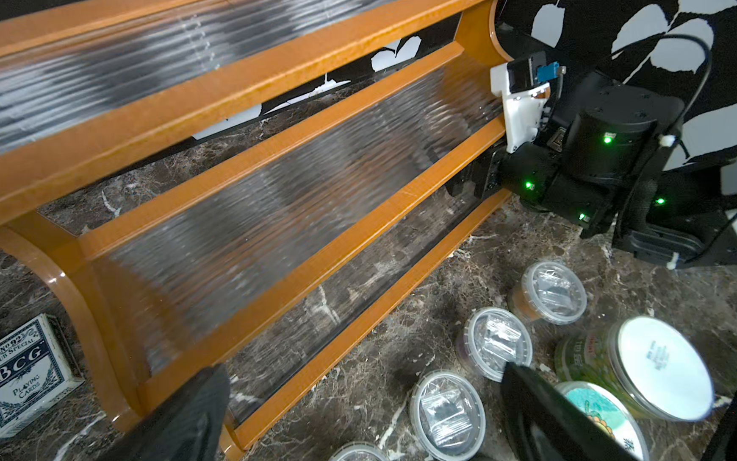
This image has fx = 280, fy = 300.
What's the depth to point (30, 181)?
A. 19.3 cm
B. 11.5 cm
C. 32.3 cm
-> B.
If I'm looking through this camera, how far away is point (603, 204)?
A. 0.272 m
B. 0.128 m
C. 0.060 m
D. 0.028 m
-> A.
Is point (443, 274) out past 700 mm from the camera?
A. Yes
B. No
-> B.
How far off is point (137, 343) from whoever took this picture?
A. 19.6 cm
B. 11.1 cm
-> A.
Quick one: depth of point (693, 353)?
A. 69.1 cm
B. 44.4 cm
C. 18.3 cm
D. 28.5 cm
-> D.
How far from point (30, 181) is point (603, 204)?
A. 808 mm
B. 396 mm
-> B.
